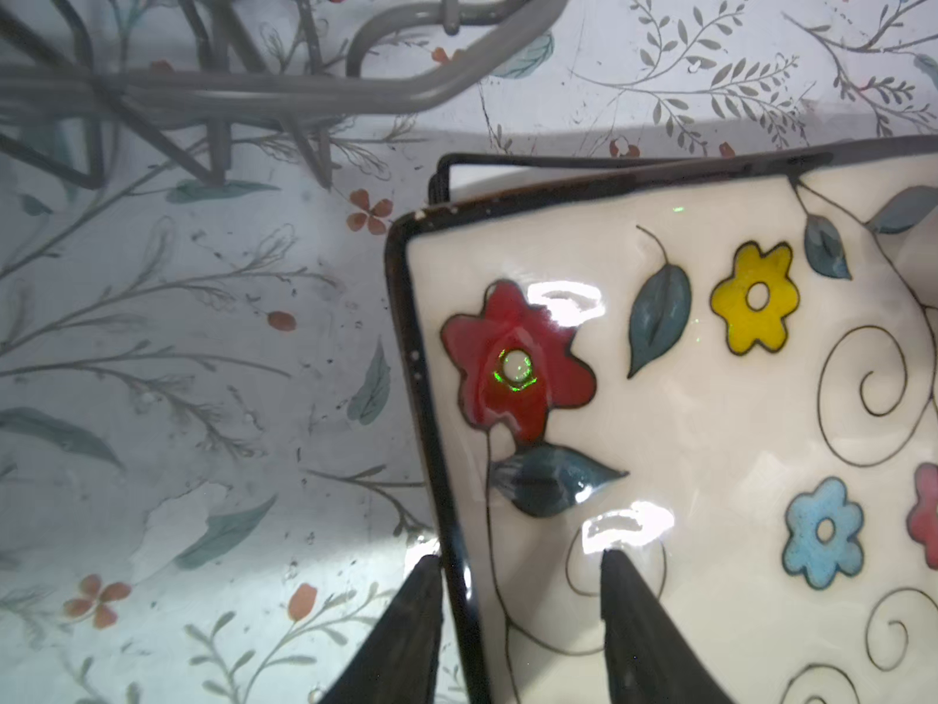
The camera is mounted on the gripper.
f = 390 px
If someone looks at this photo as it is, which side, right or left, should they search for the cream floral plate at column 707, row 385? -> Right.
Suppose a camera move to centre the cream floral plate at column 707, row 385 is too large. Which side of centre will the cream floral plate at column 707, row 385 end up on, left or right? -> Left.
